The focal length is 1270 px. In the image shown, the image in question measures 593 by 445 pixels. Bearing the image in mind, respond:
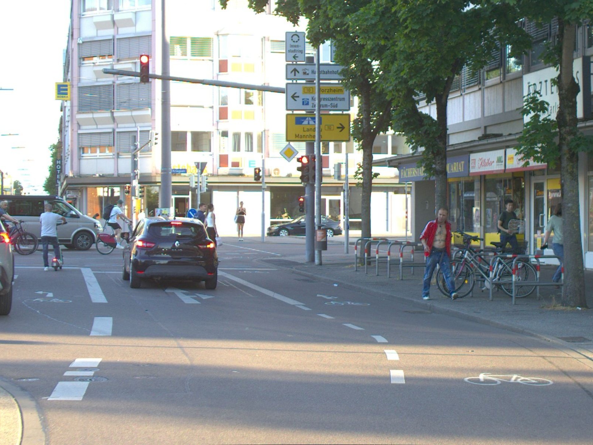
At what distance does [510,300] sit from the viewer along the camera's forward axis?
2184 centimetres

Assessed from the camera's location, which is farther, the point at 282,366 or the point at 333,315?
the point at 333,315

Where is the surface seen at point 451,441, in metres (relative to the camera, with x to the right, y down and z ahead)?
(1.00, 1.40, 8.19)

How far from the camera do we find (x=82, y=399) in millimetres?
9727

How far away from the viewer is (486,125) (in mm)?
37399

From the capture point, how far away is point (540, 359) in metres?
13.1

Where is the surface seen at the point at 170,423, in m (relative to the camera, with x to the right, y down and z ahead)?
(-0.86, 1.37, 8.74)

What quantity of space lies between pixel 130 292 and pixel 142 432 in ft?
49.9

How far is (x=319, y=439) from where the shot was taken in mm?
8196

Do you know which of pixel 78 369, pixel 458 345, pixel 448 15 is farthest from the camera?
pixel 448 15

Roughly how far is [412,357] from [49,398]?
471 cm

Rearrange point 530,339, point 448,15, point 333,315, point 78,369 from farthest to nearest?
point 333,315 → point 448,15 → point 530,339 → point 78,369

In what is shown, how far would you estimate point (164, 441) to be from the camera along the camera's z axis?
316 inches

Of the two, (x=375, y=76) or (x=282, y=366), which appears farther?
(x=375, y=76)

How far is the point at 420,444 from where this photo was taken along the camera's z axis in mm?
8128

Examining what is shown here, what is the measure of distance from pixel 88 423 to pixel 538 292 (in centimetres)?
1592

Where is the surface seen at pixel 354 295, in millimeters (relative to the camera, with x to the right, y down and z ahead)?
(1114, 1384, 24264)

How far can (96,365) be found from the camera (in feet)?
38.9

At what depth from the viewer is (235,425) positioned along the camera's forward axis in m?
8.62

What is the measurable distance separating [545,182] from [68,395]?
24644 millimetres

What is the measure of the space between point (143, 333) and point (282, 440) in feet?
25.5

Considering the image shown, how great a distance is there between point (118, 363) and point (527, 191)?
81.1 feet
